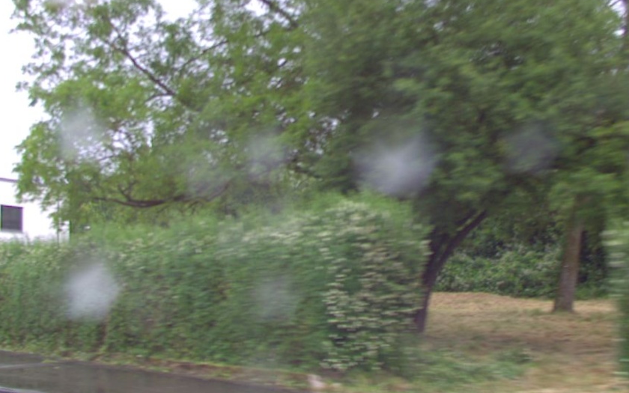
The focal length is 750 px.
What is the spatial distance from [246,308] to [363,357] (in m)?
2.12

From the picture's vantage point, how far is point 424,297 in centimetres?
1079

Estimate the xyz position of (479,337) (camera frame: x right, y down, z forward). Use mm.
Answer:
(3812, 3199, 17310)

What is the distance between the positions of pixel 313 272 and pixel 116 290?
507 cm

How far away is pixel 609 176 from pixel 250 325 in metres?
6.44

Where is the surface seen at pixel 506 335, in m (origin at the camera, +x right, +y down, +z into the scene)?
(5.17, 3.67, 20.21)

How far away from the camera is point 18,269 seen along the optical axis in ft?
56.5

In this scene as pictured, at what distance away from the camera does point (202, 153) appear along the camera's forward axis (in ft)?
62.6

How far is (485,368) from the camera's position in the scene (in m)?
12.5

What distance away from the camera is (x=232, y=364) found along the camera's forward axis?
1122 centimetres

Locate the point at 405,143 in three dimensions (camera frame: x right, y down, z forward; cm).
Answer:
(151, -84, 1285)

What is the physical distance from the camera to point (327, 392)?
389 inches

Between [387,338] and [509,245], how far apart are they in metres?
8.02

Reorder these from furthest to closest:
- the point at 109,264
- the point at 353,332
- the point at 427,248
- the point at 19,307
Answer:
the point at 19,307 → the point at 109,264 → the point at 427,248 → the point at 353,332

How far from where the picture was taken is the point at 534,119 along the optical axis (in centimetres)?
1347

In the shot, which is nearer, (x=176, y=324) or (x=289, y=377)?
(x=289, y=377)

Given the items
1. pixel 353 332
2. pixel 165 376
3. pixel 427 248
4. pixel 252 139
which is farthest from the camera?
pixel 252 139

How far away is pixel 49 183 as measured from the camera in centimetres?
1939

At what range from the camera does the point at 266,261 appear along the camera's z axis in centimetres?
1106

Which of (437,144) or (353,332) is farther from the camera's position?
(437,144)

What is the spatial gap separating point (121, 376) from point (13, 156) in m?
8.86

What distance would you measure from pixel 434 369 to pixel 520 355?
3.41m
